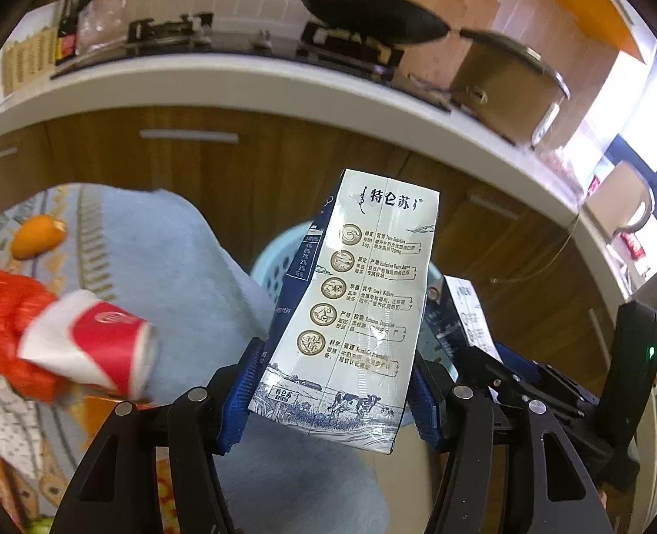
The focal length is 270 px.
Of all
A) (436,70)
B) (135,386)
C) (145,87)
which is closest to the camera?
(135,386)

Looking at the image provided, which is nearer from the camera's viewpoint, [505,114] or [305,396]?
[305,396]

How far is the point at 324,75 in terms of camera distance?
0.266 metres

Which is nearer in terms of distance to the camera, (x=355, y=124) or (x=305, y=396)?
(x=305, y=396)

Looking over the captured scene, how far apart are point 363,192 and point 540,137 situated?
0.632m

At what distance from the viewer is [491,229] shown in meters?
0.456

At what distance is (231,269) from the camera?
20.2 centimetres

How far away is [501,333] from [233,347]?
2.307 ft

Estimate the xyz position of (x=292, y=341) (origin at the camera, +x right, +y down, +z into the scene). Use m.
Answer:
(-0.014, 0.028, 0.098)

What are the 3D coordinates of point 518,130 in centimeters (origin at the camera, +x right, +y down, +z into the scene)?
(42.4, -31.1, 42.6)

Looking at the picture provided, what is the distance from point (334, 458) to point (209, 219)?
394 millimetres

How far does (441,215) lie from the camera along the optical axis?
1.411 ft

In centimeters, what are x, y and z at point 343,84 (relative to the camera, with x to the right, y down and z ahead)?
(1.7, -21.3, 25.9)

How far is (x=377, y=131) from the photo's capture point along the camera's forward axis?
0.966ft

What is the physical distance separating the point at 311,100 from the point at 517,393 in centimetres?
32.8

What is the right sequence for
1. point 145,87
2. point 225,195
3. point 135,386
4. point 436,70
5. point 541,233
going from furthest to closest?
1. point 436,70
2. point 541,233
3. point 225,195
4. point 145,87
5. point 135,386

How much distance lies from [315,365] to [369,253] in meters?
0.053

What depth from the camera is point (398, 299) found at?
104 millimetres

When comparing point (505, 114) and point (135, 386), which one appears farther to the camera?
point (505, 114)

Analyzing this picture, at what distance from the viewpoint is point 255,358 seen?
0.095 metres

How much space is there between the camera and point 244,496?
0.115 meters

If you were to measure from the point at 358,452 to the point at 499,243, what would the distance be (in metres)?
0.515

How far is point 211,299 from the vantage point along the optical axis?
18.6 centimetres
